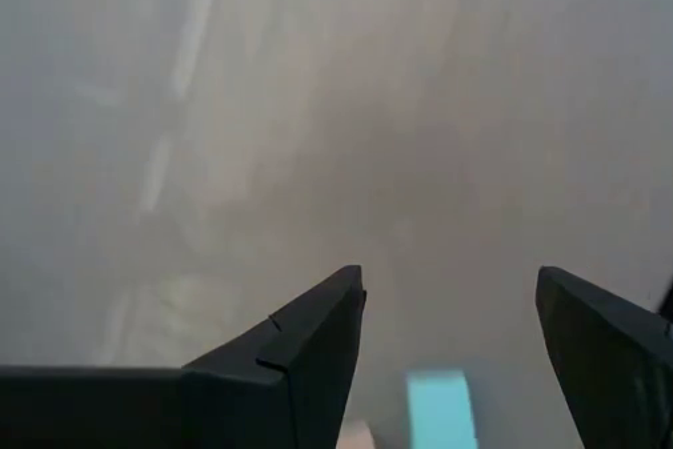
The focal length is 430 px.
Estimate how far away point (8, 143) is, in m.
0.17
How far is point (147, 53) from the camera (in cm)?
17.0
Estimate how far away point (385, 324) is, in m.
0.21
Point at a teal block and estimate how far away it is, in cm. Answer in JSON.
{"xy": [437, 407], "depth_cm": 20.9}
